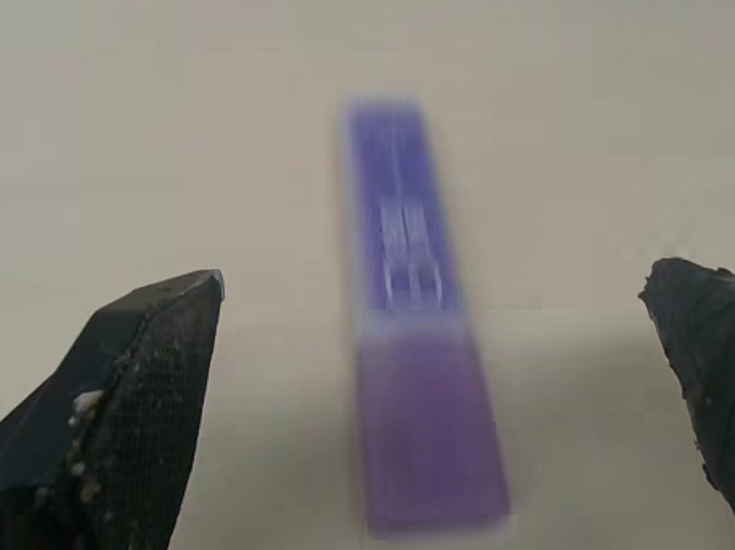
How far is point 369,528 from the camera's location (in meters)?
0.116

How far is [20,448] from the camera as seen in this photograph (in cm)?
6.2

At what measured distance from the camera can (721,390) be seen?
0.267 ft

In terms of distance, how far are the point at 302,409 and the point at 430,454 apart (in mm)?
27

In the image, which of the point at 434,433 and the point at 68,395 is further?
the point at 434,433

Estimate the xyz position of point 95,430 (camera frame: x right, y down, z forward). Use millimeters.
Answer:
(-27, 15, 64)

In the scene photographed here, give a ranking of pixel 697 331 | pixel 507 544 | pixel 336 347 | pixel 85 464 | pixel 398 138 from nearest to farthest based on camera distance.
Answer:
pixel 85 464
pixel 697 331
pixel 507 544
pixel 336 347
pixel 398 138

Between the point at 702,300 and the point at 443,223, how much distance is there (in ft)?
0.271

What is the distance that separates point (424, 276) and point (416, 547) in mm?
60

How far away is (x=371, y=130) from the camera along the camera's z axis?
0.177 m

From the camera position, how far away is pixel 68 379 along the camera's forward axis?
0.069m

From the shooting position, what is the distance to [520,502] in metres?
0.118

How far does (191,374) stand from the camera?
0.297 feet

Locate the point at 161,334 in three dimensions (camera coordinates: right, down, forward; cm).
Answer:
(-2.5, 0.7, 7.9)

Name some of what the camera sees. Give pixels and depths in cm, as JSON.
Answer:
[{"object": "purple marker", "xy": [414, 327], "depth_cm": 14.3}]

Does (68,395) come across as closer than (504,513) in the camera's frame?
Yes

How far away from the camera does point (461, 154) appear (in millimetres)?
184
